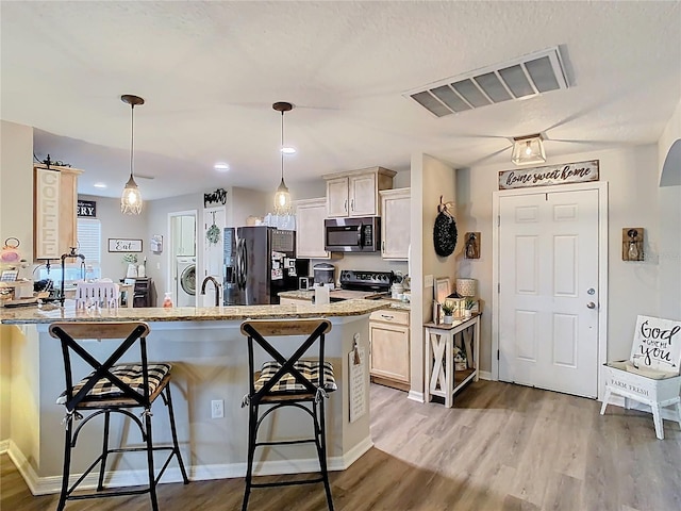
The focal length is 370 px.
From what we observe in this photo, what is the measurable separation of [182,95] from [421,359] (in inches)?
118

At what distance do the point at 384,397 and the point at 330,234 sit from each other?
6.74ft

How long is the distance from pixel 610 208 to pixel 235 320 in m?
3.55

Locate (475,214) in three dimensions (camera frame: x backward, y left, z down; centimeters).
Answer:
(-430, -155, -47)

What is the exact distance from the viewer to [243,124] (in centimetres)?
279

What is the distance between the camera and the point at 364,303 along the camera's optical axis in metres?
2.66

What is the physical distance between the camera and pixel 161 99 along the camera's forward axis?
2330 mm

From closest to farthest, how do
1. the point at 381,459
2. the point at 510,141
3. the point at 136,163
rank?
the point at 381,459
the point at 510,141
the point at 136,163

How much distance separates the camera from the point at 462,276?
4395mm

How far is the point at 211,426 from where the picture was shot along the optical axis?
93.0 inches

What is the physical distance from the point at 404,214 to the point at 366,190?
1.85 feet

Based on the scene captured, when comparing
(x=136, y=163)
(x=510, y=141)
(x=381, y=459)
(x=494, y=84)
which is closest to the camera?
(x=494, y=84)

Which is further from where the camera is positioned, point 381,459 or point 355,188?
point 355,188

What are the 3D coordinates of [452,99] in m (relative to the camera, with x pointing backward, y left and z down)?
(-2.35, -0.70, -0.98)

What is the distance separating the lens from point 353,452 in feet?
8.48

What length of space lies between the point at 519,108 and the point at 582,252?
1.94 meters

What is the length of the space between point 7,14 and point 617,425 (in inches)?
182

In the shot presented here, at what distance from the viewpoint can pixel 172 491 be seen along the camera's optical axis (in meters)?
2.22

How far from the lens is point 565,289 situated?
3.80 meters

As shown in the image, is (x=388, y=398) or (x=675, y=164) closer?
(x=675, y=164)

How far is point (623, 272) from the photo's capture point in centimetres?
351

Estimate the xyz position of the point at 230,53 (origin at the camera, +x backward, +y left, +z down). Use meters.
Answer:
(-1.80, 0.53, -0.97)

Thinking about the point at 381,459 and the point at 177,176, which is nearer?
the point at 381,459
